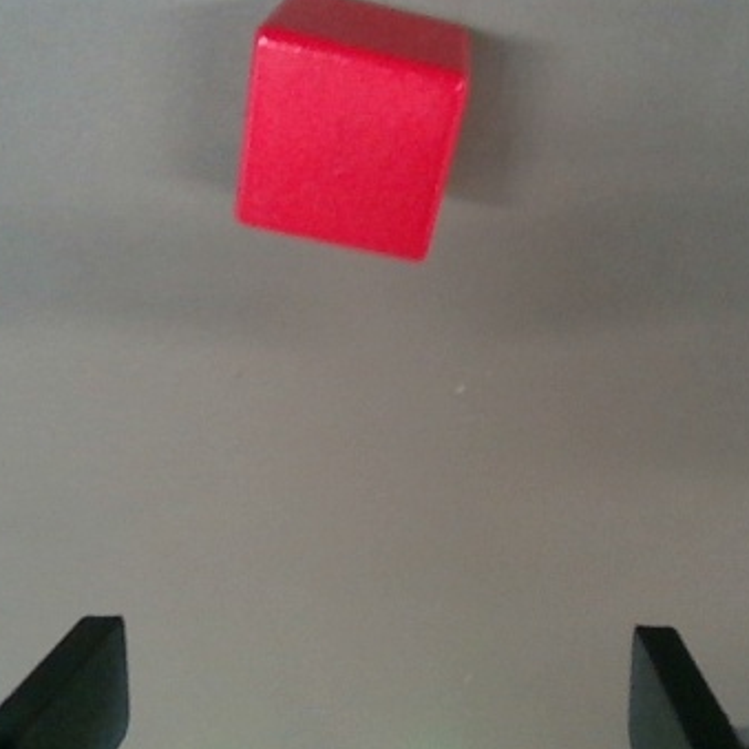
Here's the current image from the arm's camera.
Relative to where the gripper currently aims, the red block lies 1 cm to the left and 12 cm up.
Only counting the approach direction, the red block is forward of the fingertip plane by 5 cm.
